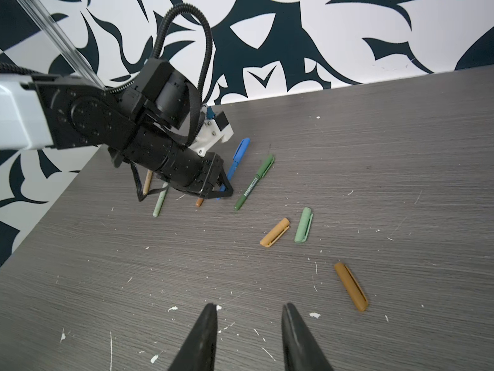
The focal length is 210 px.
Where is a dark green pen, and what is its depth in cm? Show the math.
Position in the image: (267, 163)
Edges: (234, 209), (273, 155)
Span in the image = sqrt((273 - 234)^2 + (209 - 155)^2) = 67 px
True span: about 13.6 cm
Depth = focal length * true span / span in the image = 210 * 13.6 / 67 = 42.6 cm
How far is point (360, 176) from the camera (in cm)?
37.3
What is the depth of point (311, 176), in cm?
40.2
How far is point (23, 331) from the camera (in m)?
0.389
